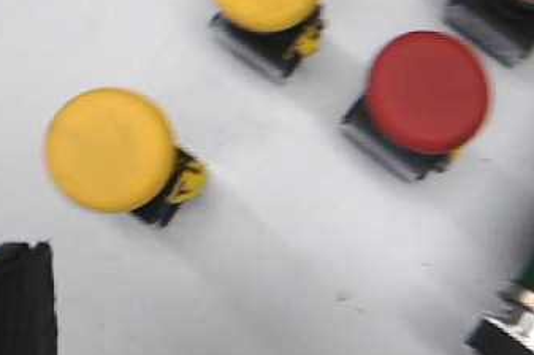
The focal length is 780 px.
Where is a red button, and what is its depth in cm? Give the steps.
Pixel: (428, 97)
Edges: (366, 92), (488, 92)
Size in the image = 488 - 366 = 122 px
Physical size ≈ 3.7 cm
Depth = focal length × physical size / size in the image = 780 × 3.7 / 122 = 23.7 cm
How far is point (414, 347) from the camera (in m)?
0.288
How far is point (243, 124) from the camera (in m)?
0.305
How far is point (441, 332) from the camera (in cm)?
29.0
